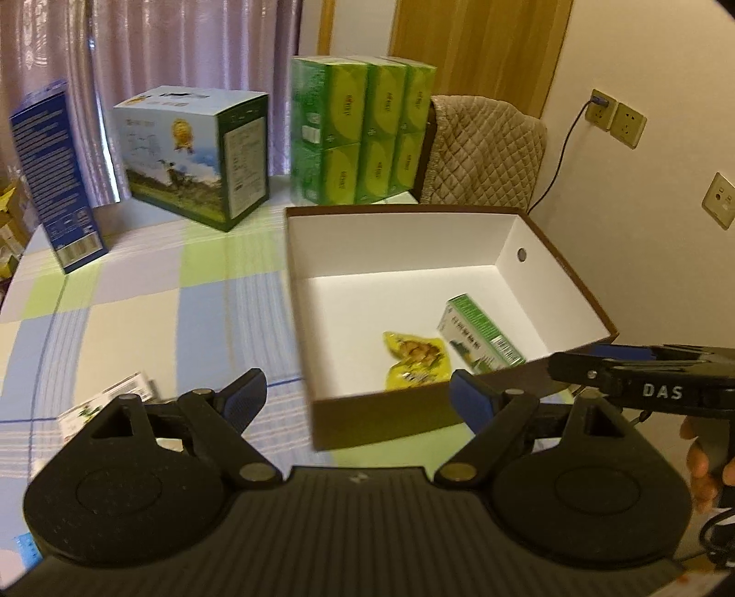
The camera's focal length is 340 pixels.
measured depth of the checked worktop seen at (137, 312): 392 mm
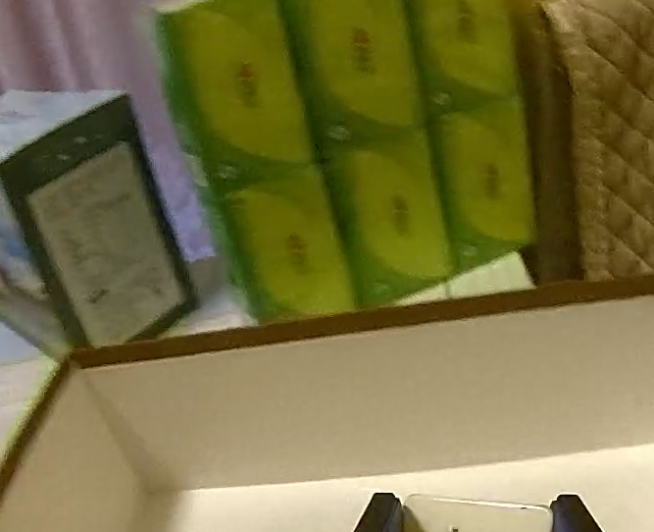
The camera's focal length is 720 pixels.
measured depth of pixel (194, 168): 502 mm
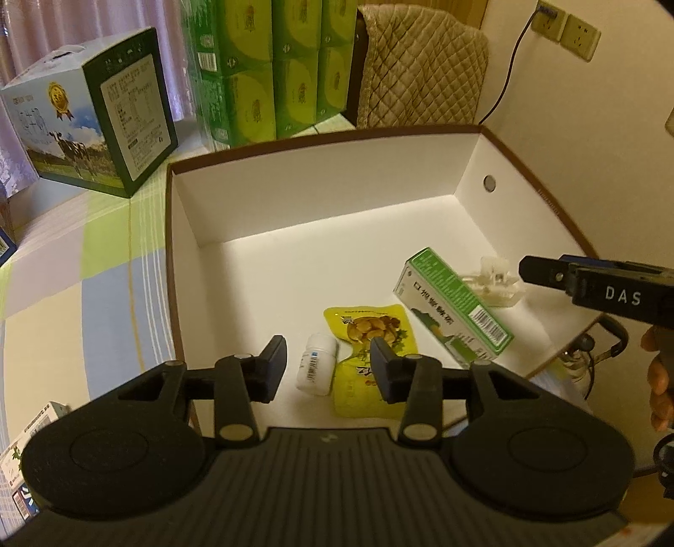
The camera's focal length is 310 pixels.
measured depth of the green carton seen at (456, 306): 246 mm
